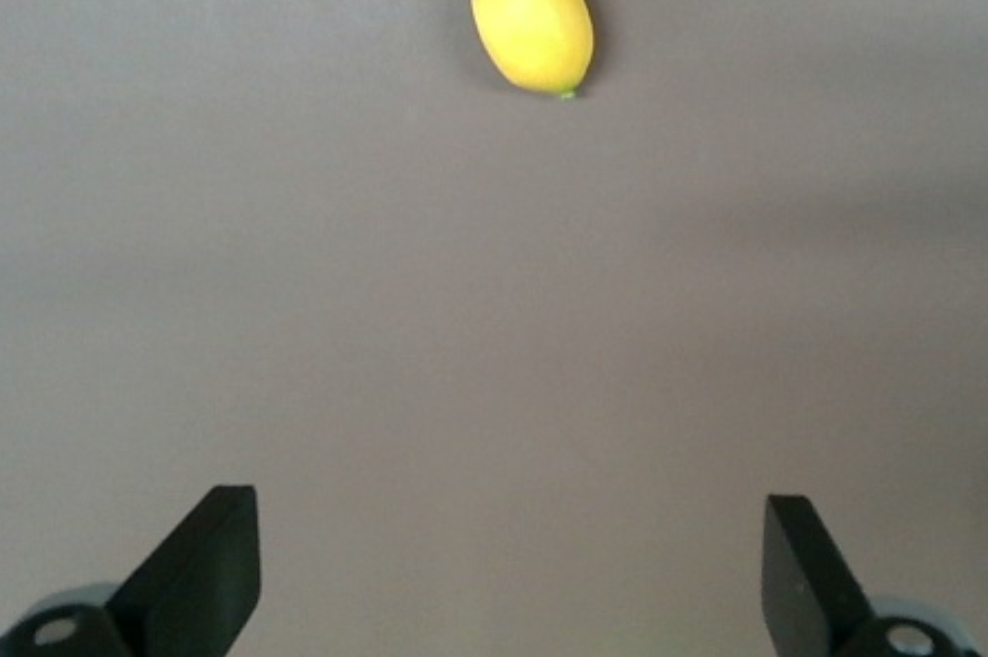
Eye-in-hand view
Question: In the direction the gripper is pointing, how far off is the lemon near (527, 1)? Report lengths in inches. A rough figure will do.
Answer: 13 in

